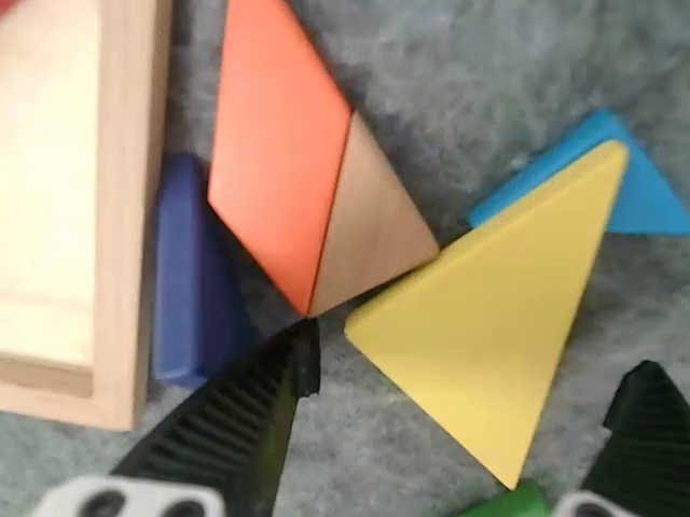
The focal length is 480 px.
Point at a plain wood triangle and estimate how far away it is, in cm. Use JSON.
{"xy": [372, 225], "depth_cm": 10.4}
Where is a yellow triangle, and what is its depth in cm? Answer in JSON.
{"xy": [495, 322], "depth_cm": 11.3}
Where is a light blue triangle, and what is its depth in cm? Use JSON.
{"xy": [648, 198], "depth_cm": 10.3}
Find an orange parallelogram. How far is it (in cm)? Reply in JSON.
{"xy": [275, 183], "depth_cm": 10.1}
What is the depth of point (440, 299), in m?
0.111
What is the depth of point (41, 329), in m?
0.123
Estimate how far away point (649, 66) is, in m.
0.100
